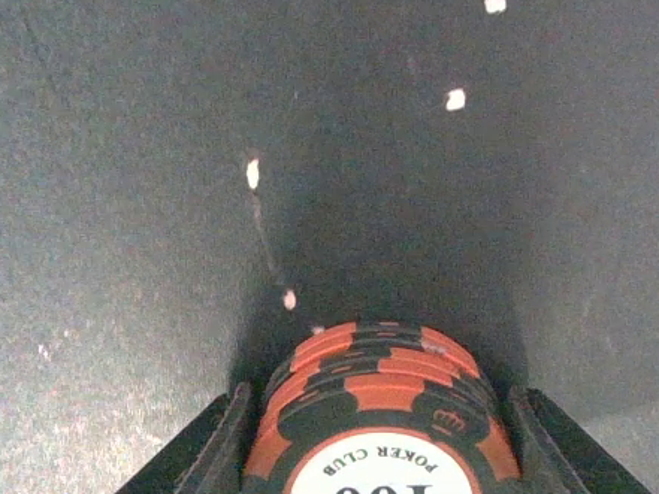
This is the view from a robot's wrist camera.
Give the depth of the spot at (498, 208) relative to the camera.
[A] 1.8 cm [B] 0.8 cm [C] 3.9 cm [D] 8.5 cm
[D] 8.5 cm
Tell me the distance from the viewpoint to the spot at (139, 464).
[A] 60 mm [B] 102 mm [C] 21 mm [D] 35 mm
[B] 102 mm
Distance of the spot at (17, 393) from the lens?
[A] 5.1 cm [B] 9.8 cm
[B] 9.8 cm
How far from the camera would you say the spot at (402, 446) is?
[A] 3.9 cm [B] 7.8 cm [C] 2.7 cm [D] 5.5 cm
[B] 7.8 cm
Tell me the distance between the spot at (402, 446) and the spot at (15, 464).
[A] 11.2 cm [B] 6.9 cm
[B] 6.9 cm
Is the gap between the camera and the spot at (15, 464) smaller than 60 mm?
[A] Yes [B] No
[B] No
